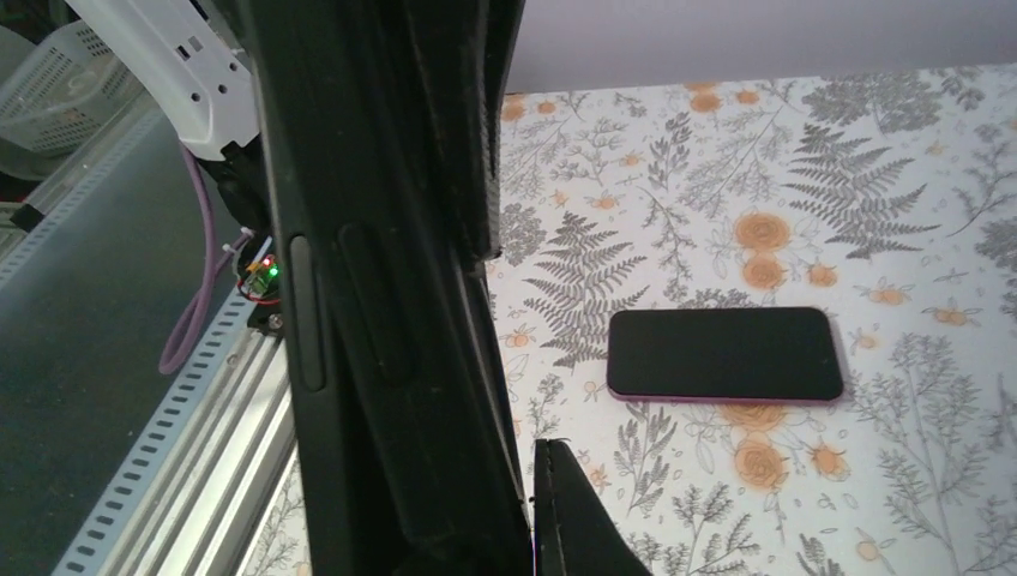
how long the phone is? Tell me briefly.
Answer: It's 14.6 cm long.
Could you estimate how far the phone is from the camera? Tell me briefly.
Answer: Approximately 34.3 cm.
